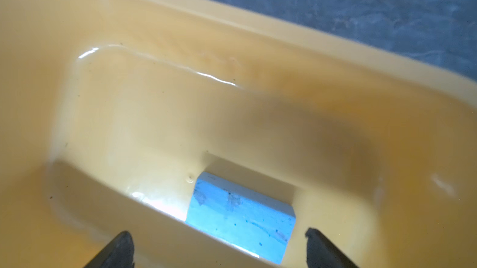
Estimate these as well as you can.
How far forward must the end effector still travel before its fingertips draw even with the pale blue block at pixel (232,212)?
1: 1.1 cm
2: 2.3 cm
2
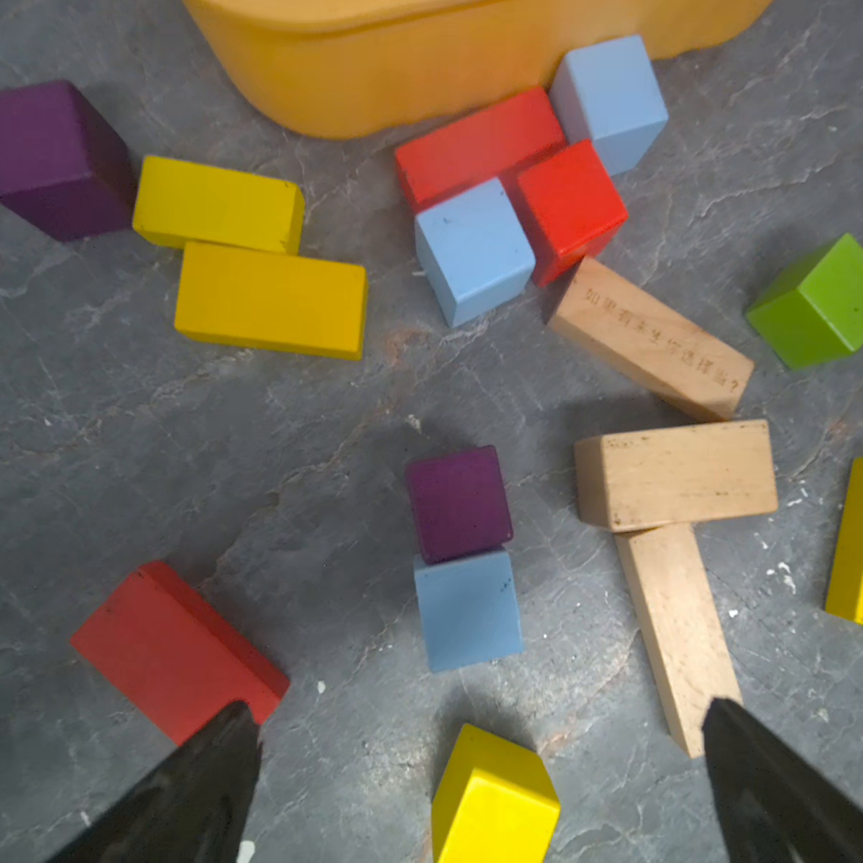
How far forward must the end effector still travel before its fingertips draw even with the purple cube at pixel (53,154)?
1: 81.6 cm
2: 20.0 cm
3: 40.4 cm
4: 9.9 cm
4
